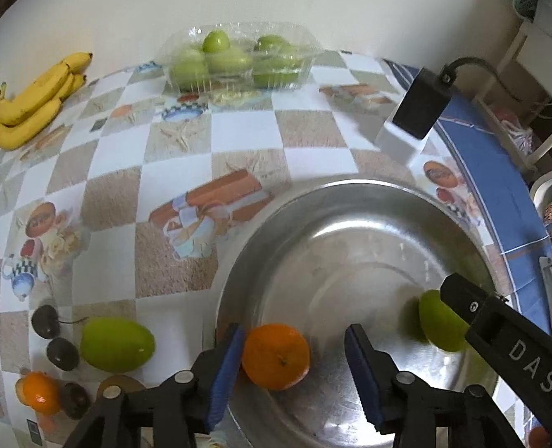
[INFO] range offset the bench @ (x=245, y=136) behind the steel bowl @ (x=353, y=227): 0.040m
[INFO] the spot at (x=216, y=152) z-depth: 0.225m
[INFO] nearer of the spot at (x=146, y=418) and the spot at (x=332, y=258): The spot at (x=146, y=418)
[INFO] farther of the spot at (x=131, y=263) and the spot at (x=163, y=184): The spot at (x=163, y=184)
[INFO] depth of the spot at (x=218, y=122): 0.244m
